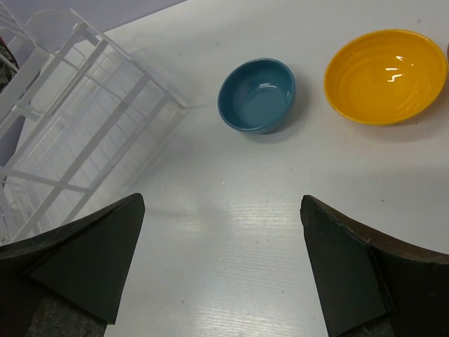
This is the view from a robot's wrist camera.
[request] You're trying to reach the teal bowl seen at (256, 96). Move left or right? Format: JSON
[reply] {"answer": "right"}
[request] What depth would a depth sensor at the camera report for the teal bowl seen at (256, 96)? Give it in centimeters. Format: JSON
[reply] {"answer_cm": 43.5}
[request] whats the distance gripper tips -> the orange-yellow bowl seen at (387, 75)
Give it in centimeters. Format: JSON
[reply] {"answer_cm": 31.6}
